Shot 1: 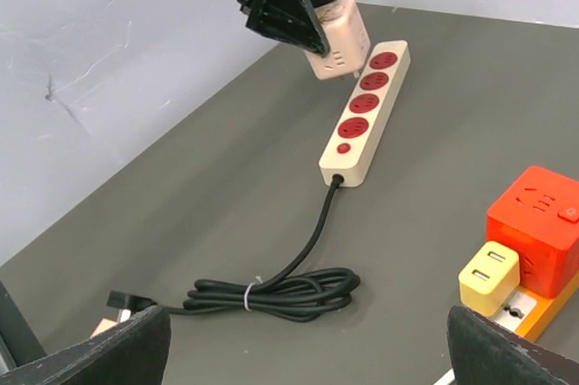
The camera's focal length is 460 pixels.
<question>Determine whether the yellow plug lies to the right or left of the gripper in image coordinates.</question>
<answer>right</answer>
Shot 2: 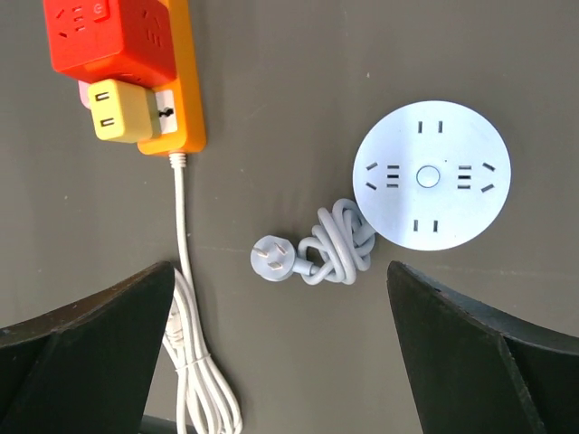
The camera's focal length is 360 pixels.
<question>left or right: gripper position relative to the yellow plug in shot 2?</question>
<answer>right</answer>
